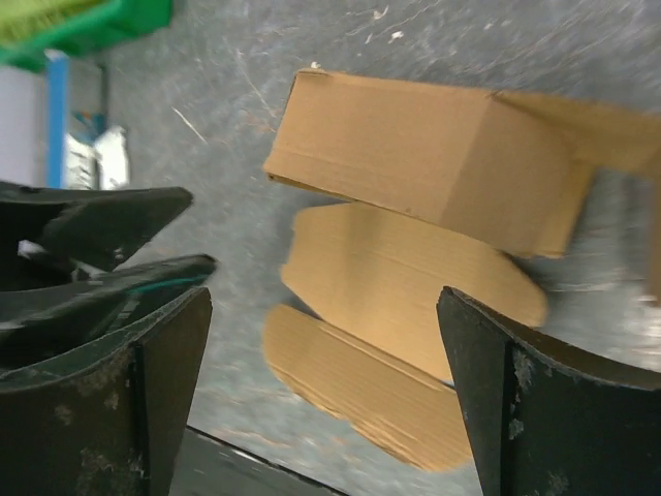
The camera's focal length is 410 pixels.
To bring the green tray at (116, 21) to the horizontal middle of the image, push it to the right.
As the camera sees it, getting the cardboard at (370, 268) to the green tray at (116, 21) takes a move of 10 inches to the left, 10 inches up and 4 inches forward.
